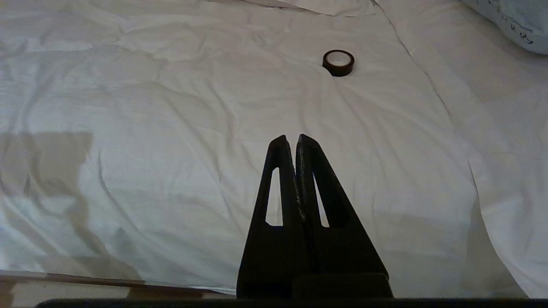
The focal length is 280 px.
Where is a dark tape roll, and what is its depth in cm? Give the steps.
Pixel: (337, 63)
Endpoints: (323, 63), (353, 63)
Apparent size = 353 − 323 = 30 px
Actual size ≈ 5.2 cm
Distance = focal length × actual size ÷ apparent size = 280 × 5.2 ÷ 30 = 48.5 cm
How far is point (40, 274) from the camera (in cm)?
43.7
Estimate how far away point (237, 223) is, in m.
0.33
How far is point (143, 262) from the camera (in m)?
0.39
